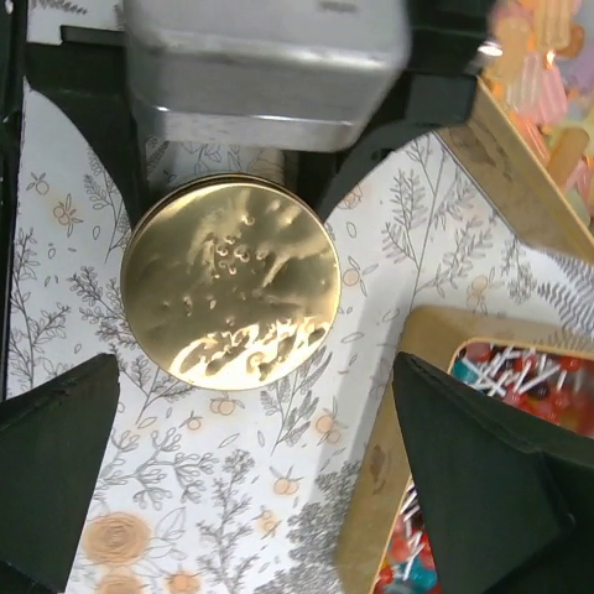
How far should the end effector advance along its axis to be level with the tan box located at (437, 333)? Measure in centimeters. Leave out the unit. 6.4
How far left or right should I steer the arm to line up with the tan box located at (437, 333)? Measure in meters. right: 0.090
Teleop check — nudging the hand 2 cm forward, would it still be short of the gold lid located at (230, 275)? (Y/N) Y
